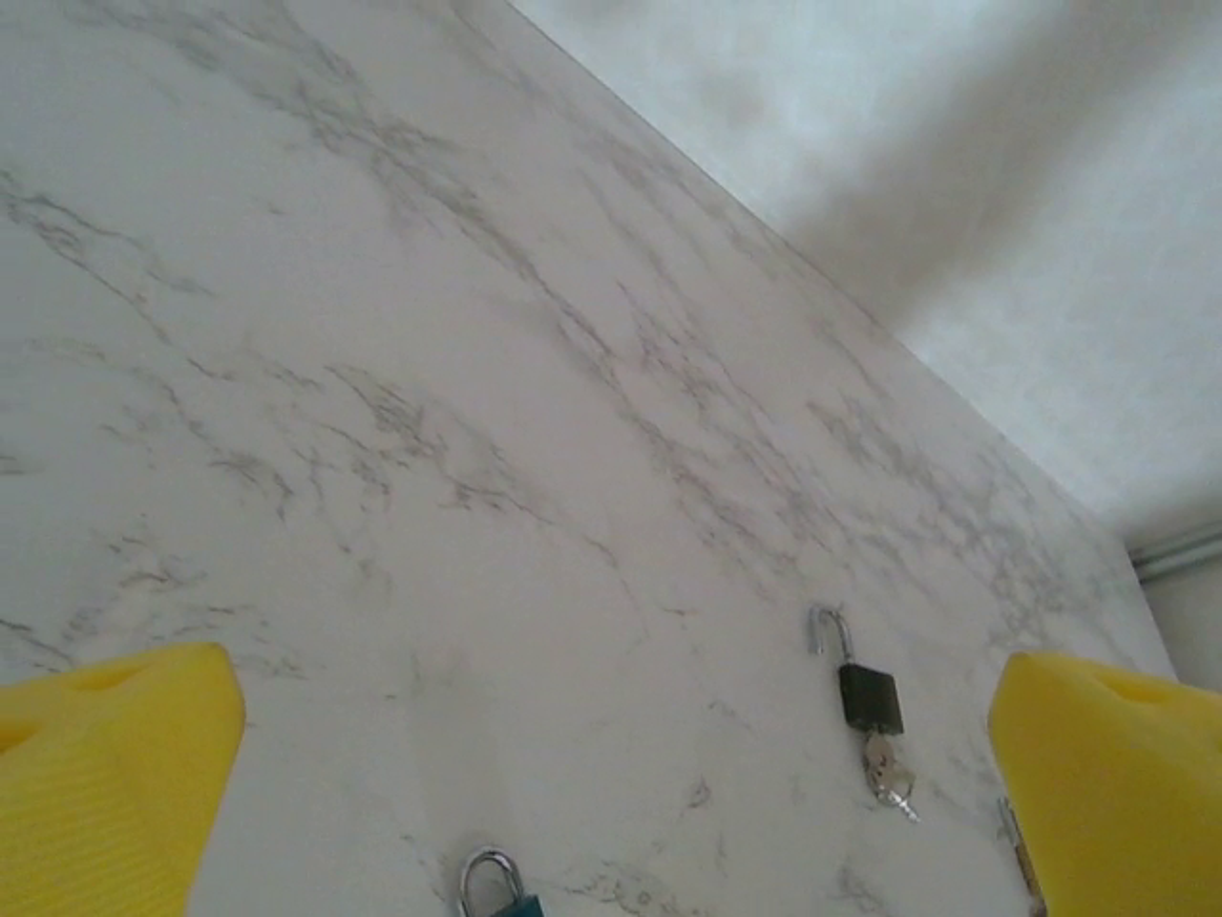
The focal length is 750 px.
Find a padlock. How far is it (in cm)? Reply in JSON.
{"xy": [867, 692], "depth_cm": 35.6}
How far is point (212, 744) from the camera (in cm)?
8.9
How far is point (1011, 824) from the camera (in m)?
0.389
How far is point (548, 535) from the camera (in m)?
0.287
